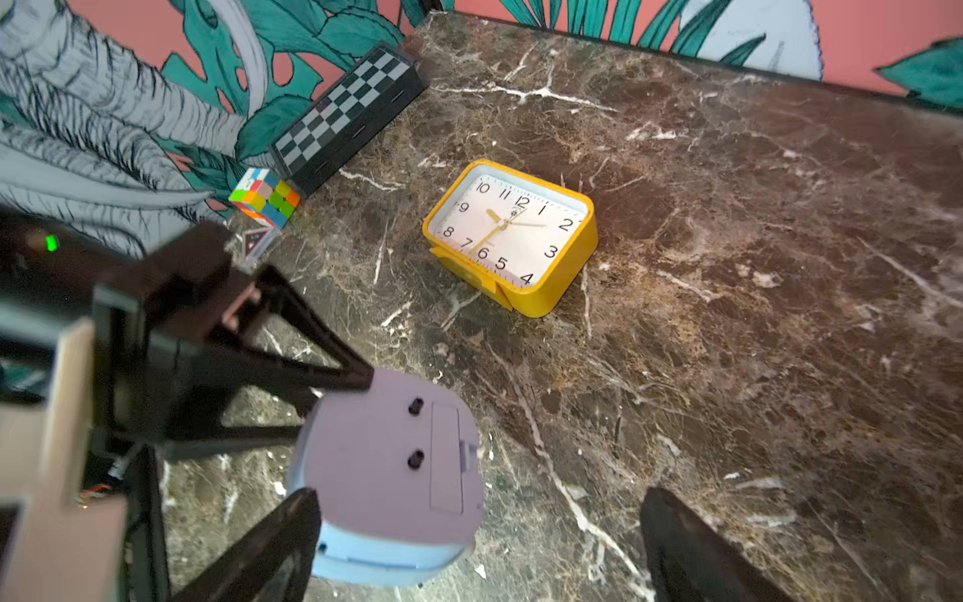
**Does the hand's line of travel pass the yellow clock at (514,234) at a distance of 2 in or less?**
Yes.

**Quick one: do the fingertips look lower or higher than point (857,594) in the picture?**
The fingertips are higher in the picture.

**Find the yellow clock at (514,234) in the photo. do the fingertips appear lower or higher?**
The fingertips are lower in the photo.

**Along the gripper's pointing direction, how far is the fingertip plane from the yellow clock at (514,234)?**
Something like 239 mm.

